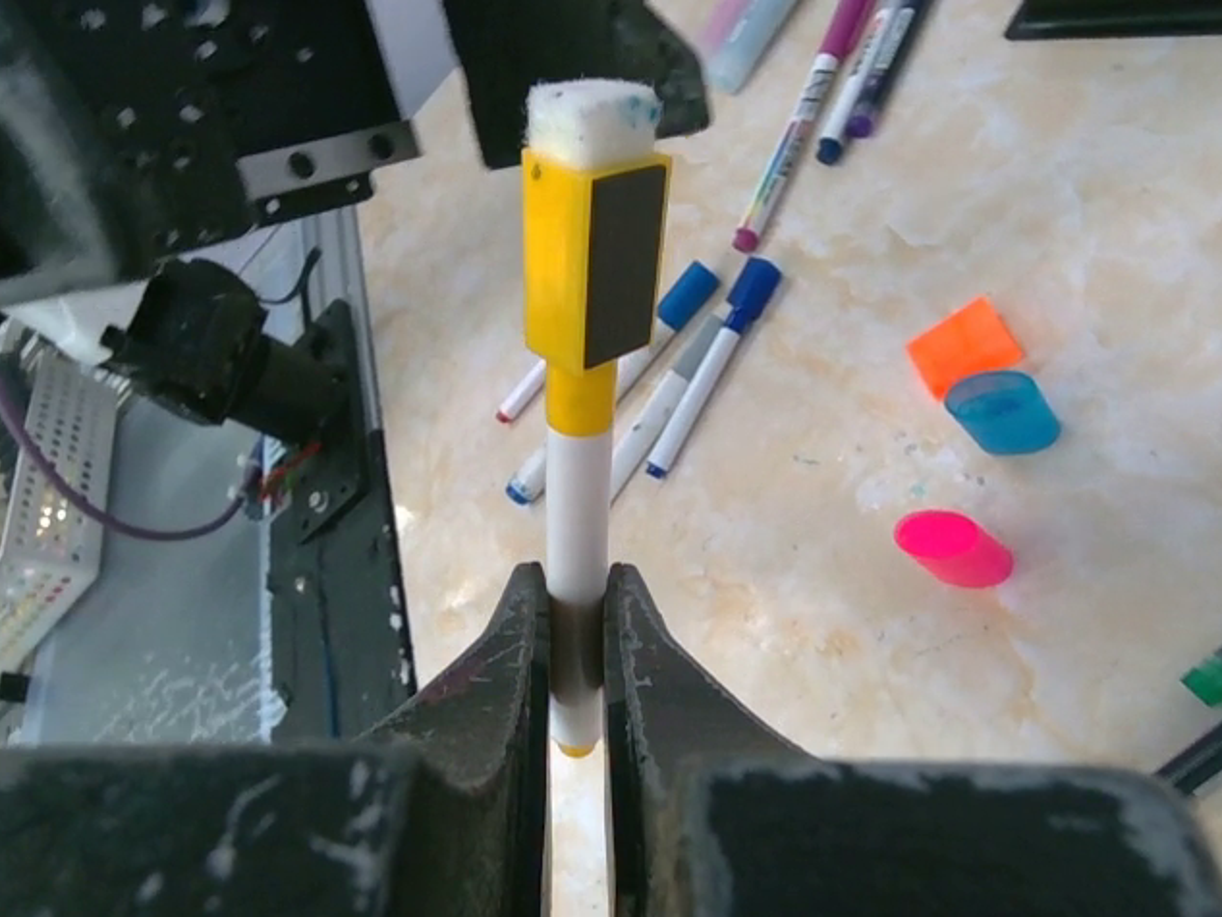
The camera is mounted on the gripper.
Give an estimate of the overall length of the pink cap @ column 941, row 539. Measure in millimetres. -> Approx. 35 mm.
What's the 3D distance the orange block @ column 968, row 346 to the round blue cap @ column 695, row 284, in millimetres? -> Approx. 136 mm.
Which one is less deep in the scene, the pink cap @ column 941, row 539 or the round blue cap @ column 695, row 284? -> The pink cap.
